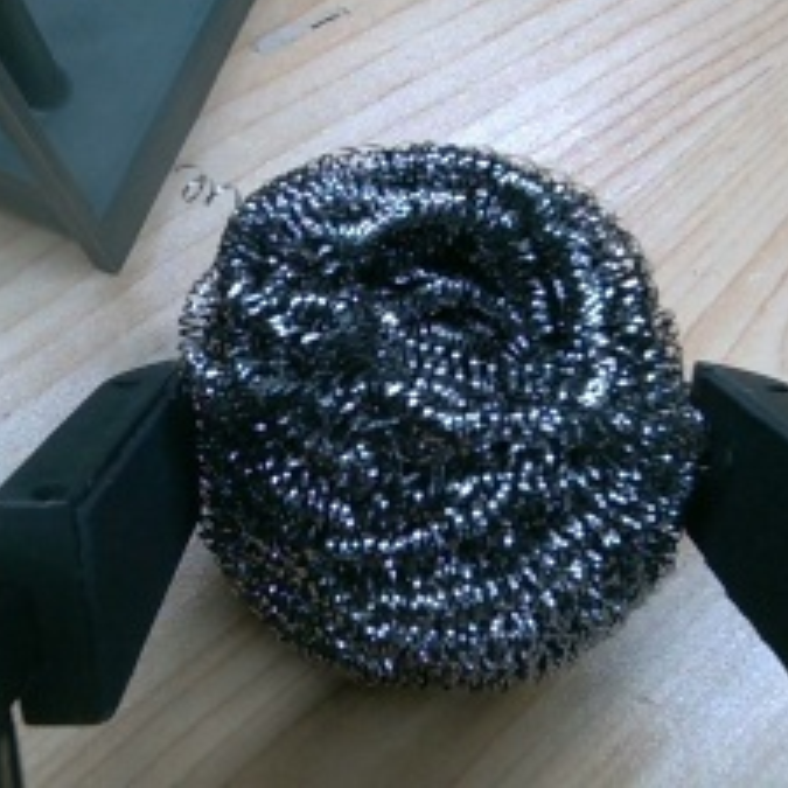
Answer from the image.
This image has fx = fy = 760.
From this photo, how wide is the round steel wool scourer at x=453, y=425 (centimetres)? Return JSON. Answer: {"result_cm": 5.2}
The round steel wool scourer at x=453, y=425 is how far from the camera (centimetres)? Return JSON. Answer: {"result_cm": 7.3}
